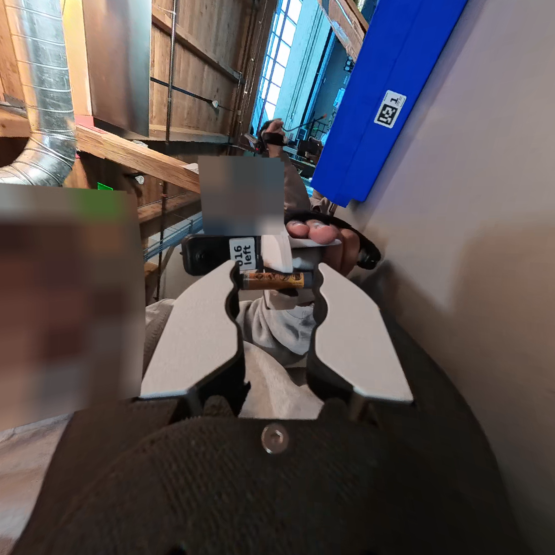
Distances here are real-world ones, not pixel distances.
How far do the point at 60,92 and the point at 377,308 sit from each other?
8.068 feet

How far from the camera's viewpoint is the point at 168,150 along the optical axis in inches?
145.46

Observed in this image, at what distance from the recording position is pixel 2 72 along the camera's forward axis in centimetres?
182.8

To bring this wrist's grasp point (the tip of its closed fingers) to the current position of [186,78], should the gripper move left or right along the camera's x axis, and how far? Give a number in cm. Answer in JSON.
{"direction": "left", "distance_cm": 150.0}

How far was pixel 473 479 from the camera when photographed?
0.048 m

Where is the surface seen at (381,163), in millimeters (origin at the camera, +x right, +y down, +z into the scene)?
(169, -186, 380)

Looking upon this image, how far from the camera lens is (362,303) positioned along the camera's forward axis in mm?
98

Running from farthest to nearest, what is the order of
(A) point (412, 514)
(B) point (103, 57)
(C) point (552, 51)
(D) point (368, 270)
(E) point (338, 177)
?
(B) point (103, 57), (E) point (338, 177), (D) point (368, 270), (C) point (552, 51), (A) point (412, 514)

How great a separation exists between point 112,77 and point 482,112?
2.764 metres

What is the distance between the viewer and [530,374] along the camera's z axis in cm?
8.4

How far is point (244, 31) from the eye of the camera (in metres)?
4.910

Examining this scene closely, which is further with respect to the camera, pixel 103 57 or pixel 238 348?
pixel 103 57

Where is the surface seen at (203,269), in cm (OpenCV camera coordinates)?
(-8.0, -0.9, 25.4)

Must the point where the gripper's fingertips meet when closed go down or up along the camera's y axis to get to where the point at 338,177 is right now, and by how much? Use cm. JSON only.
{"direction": "up", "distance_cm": 16.2}

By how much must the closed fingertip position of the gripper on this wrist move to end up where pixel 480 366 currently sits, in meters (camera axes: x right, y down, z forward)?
(0.090, 0.046, -0.043)

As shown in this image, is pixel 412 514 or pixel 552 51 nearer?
pixel 412 514

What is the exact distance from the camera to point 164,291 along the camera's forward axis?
4.929m

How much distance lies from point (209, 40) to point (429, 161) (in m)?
5.679

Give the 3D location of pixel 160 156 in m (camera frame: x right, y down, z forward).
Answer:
(-1.013, -1.046, 2.018)

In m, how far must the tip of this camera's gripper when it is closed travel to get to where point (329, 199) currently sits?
0.313

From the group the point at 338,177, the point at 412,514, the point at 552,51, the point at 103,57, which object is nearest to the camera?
the point at 412,514

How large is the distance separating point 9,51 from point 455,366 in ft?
10.549

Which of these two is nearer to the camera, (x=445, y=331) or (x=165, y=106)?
(x=445, y=331)

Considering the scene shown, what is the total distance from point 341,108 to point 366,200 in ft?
0.477

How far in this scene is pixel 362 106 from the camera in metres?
0.343

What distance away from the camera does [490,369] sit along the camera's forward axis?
98mm

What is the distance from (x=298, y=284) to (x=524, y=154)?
0.136 meters
